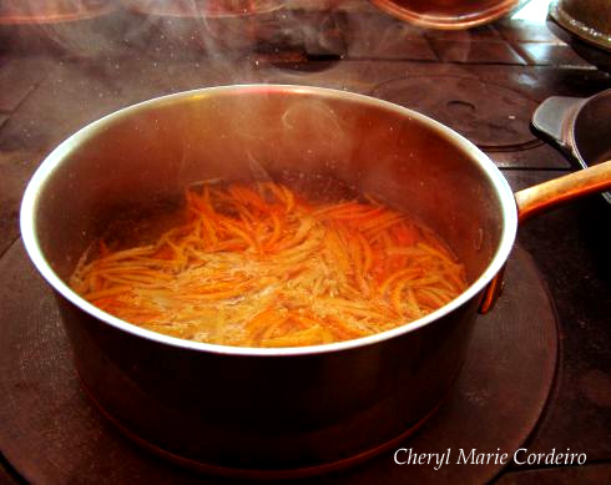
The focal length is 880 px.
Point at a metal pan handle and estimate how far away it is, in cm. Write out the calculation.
Pixel: (558, 119)
Edges: (551, 139), (564, 96)
Apparent size = √((564 − 551)² + (139 − 96)²) = 45 px
Physical size ≈ 2.9 cm
Depth = focal length × physical size ÷ apparent size = 880 × 2.9 ÷ 45 = 56.7 cm
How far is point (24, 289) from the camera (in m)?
0.498
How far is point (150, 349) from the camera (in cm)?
37.1
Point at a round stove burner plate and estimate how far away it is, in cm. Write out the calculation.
Pixel: (466, 107)
Edges: (382, 82), (539, 141)
Apparent size = √((539 − 382)² + (141 − 82)²) = 168 px
Physical size ≈ 13.0 cm
Depth = focal length × physical size ÷ apparent size = 880 × 13.0 ÷ 168 = 68.1 cm
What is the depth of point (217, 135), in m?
0.565
